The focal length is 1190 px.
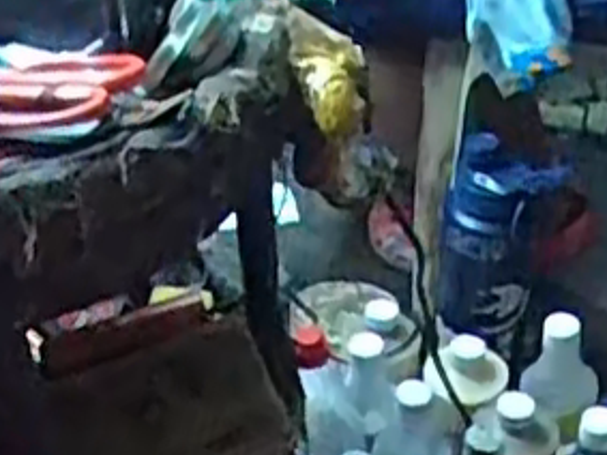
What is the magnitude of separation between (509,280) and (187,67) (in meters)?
0.531

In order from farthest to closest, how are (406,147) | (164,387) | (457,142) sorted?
(406,147)
(457,142)
(164,387)

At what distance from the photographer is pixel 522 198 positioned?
104.6cm

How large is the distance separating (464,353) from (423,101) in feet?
0.877

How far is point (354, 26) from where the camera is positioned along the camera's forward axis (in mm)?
1086

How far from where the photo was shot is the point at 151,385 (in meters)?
0.721

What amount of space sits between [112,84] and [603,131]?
126.1cm

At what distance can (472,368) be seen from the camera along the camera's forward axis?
3.377ft

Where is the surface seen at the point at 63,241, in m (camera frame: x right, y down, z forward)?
(-0.108, 0.006, 0.542)

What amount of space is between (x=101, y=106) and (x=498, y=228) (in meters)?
0.587

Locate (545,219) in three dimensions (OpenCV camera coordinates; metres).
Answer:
(0.225, -0.007, 1.098)

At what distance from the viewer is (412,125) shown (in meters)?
1.194

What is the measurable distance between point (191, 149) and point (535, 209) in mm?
572

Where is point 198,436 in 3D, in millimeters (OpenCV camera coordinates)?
(-63, 126, 725)

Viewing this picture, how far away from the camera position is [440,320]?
112.7 centimetres

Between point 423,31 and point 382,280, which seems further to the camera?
point 382,280

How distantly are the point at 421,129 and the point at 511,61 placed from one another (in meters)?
0.221

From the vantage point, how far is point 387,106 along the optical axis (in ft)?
3.887

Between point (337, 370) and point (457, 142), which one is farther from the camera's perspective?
point (457, 142)

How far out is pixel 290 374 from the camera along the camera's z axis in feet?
2.676

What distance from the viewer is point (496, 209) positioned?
1.055 metres

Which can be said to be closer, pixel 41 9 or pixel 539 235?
pixel 41 9

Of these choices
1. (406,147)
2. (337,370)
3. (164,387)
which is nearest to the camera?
(164,387)
